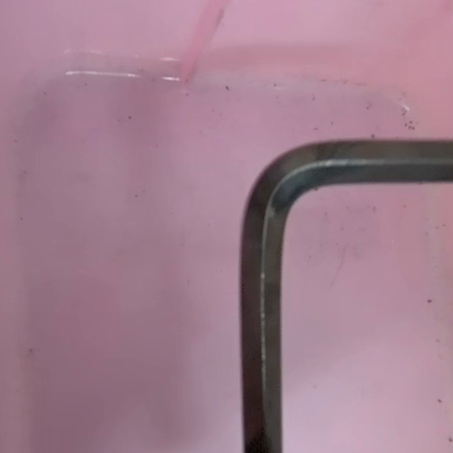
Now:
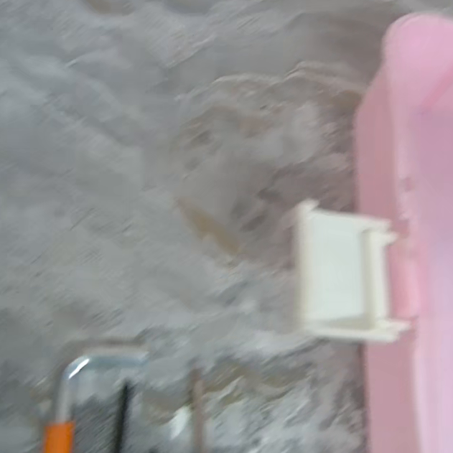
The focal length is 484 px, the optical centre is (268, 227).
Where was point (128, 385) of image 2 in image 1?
out of view
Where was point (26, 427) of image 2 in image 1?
out of view
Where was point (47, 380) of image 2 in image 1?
out of view
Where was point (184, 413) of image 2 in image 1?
out of view
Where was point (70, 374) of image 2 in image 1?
out of view
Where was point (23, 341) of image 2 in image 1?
out of view
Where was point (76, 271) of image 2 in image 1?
out of view
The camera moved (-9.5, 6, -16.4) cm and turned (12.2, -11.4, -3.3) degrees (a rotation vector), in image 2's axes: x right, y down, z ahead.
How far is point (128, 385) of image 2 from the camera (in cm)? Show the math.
Match in image 1: out of view, so can't triangulate
Estimated depth ≈ 23.6 cm
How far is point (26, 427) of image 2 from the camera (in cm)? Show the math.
Match in image 1: out of view, so can't triangulate
Estimated depth ≈ 22.2 cm
